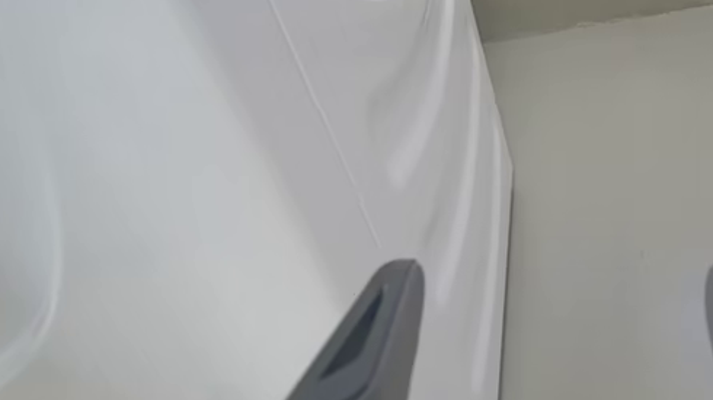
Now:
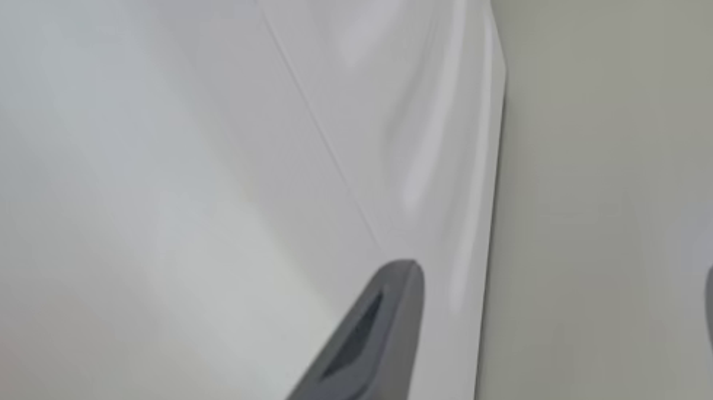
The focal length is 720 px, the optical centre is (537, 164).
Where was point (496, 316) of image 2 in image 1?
[511, 392]
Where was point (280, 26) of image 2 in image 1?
[348, 167]
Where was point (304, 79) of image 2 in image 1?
[364, 204]
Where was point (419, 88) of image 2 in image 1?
[444, 196]
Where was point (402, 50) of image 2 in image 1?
[431, 167]
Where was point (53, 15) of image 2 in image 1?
[203, 177]
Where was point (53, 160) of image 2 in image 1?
[183, 276]
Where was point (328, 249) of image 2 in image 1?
hidden
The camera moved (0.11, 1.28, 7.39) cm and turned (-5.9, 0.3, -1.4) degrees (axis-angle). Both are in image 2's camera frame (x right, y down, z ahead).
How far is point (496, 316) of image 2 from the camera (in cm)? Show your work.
In image 1: (511, 392)
Lens distortion: small
With the camera's turn undone = (511, 392) rotated by (5.9, -0.3, 1.4) degrees = (503, 312)
Disparity in x = 503 - 496 = 7 px, too small to triangulate
Estimated depth ≈ 48.8 cm
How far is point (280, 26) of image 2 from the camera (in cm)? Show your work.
In image 1: (348, 167)
Lens distortion: small
With the camera's turn undone = (348, 167) rotated by (5.9, -0.3, 1.4) degrees = (344, 88)
Disparity in x = 344 - 280 = 64 px
Pixels from centre = 344 - 537 = -193 px
Depth = (focal length × move right - pixels from centre × move ahead) / disparity = (720 × 0.11 - (-193) × 7.39) / 64 = (79.2 - (-1426.27)) / 64 = 1505.47 / 64 = 23.5 cm
